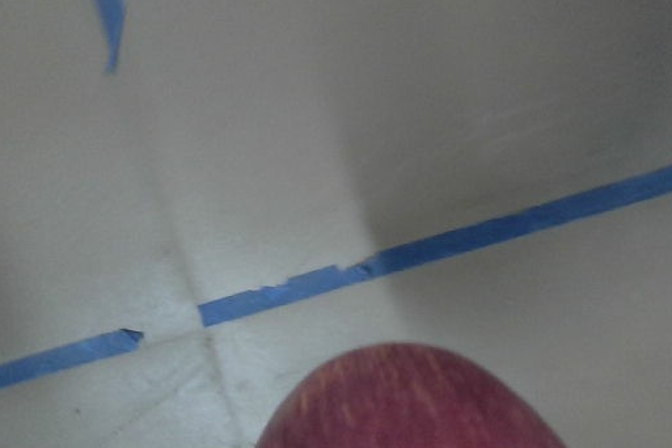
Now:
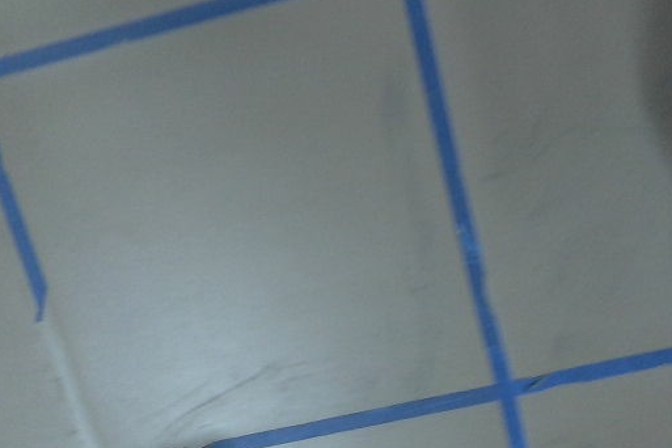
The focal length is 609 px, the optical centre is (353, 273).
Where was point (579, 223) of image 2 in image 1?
out of view
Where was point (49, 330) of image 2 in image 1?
[126, 90]
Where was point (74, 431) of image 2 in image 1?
[168, 252]
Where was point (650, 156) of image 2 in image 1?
out of view
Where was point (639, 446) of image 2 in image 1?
out of view
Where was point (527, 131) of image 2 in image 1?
out of view
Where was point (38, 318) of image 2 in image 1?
[113, 70]
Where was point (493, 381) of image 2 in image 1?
out of view
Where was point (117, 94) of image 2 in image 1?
out of view
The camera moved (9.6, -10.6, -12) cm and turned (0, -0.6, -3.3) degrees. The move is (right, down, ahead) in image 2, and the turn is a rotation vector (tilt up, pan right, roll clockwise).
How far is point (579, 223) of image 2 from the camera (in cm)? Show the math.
Match in image 1: out of view, so can't triangulate
Depth by eye: about 31.9 cm
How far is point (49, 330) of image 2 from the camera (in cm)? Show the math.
Match in image 1: (126, 90)
Lens distortion: small
With the camera's turn undone = (126, 90) rotated by (0, 0.6, 3.3) degrees = (144, 78)
Shift in y = 78 - 330 = -252 px
Pixels from centre = 78 - 273 = -195 px
Depth = (focal length * move down - pixels from centre * move ahead) / shift = (609 * (-10.6) - (-195) * (-12)) / (-252) = (-6455.4 - 2340) / (-252) = -8795.4 / (-252) = 34.9 cm
